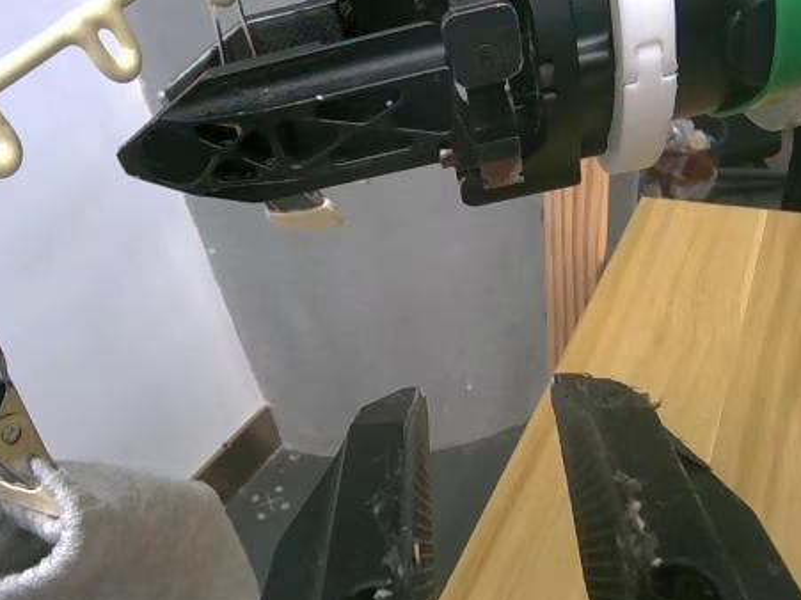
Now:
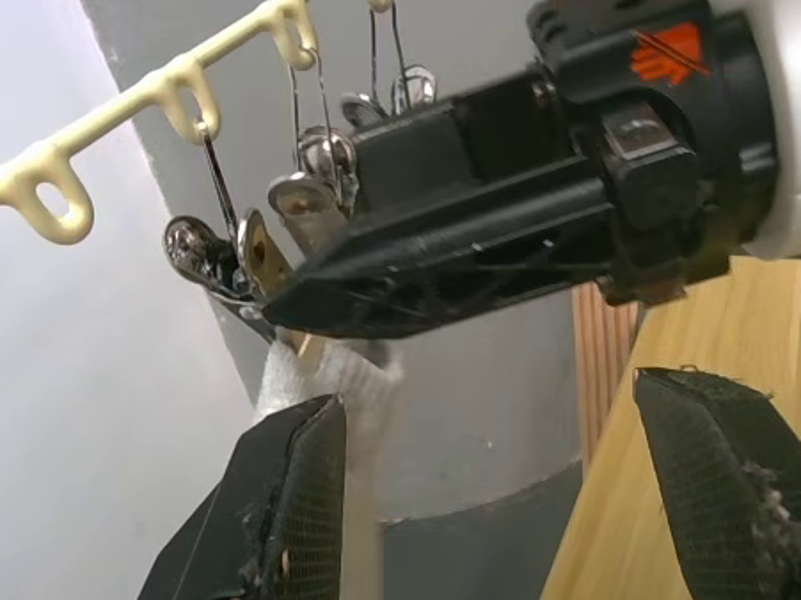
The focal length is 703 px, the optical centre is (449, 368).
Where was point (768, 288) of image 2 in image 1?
[730, 233]
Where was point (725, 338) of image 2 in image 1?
[684, 278]
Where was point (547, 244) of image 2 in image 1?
moved
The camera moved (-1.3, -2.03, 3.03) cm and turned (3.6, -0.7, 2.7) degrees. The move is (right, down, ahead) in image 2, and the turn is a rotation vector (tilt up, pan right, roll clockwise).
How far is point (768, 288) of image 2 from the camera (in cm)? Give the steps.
Match in image 1: (730, 233)
Lens distortion: small
With the camera's turn undone = (730, 233) rotated by (-3.6, 0.7, -2.7) degrees = (731, 265)
Disparity in x = 731 - 768 = -37 px
Pixels from centre = 731 - 449 = 282 px
Depth = (focal length * move right - pixels from centre * move ahead) / disparity = (703 * (-1.3) - 282 * 3.03) / (-37) = (-913.9 - 854.46) / (-37) = -1768.36 / (-37) = 47.8 cm
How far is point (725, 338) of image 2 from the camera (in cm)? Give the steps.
Match in image 1: (684, 278)
Lens distortion: small
With the camera's turn undone = (684, 278) rotated by (-3.6, 0.7, -2.7) degrees = (689, 311)
Disparity in x = 689 - 725 = -36 px
Pixels from centre = 689 - 449 = 240 px
Depth = (focal length * move right - pixels from centre * move ahead) / disparity = (703 * (-1.3) - 240 * 3.03) / (-36) = (-913.9 - 727.2) / (-36) = -1641.1 / (-36) = 45.6 cm
